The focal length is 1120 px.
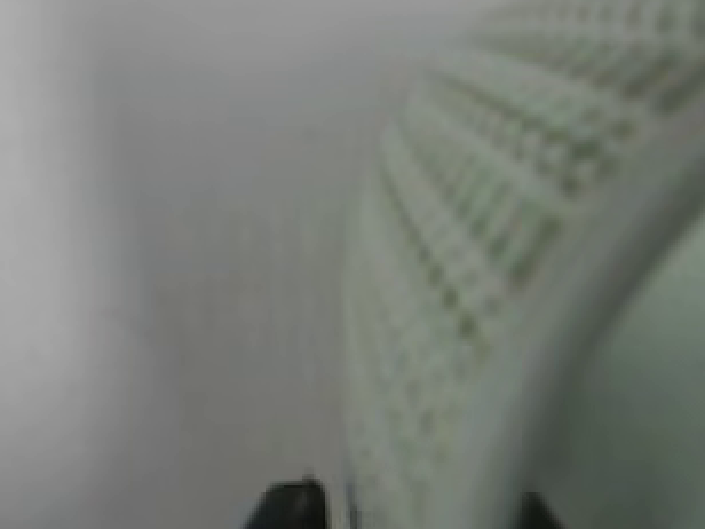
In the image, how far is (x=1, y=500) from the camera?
133 millimetres

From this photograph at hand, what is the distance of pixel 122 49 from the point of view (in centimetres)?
11.8

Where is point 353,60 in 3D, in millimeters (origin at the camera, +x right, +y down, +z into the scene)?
(0, -23, 125)

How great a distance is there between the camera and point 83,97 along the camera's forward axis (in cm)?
11.9

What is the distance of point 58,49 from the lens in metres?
0.116

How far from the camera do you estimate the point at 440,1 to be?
0.411ft

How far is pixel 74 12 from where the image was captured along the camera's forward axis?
11.6 centimetres

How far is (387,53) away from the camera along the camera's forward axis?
0.126 metres

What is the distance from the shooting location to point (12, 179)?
0.120 metres

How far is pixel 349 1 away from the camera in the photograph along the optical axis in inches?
4.82
